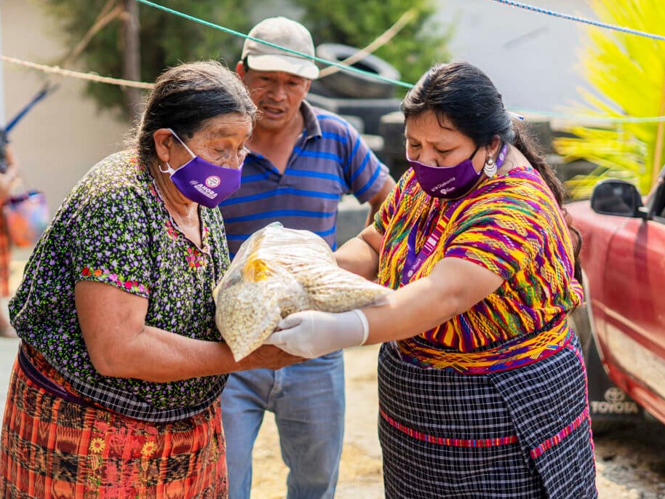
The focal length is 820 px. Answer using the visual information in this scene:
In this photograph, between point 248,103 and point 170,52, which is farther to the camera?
point 170,52

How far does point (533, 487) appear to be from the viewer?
86.3 inches

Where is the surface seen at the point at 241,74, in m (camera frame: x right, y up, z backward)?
(-0.34, 0.66, -3.08)

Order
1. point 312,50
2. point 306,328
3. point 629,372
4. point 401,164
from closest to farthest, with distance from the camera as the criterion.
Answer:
point 306,328
point 312,50
point 629,372
point 401,164

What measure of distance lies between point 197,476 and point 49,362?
500 mm

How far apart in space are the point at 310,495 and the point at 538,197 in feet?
5.02

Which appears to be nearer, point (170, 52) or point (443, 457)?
point (443, 457)

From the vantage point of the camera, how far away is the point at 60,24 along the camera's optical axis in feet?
41.7

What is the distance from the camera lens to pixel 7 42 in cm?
1242

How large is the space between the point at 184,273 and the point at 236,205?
2.94 ft

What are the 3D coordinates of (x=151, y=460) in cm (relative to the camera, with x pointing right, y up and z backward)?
(-45, -53, -205)

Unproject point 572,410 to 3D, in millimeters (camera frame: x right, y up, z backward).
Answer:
(666, -446, -2281)

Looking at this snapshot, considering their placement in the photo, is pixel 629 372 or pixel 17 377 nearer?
pixel 17 377

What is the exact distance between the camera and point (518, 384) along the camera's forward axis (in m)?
2.17

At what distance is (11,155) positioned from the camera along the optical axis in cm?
656

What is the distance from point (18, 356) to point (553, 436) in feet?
4.68

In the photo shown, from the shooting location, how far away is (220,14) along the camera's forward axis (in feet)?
41.8

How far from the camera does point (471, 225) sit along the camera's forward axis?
2.01m

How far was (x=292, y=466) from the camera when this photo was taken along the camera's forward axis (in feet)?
9.98

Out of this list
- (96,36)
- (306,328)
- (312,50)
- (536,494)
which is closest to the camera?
(306,328)

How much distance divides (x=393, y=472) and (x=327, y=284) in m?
0.72

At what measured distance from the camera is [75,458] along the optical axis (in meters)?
1.99

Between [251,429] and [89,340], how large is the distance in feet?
3.67
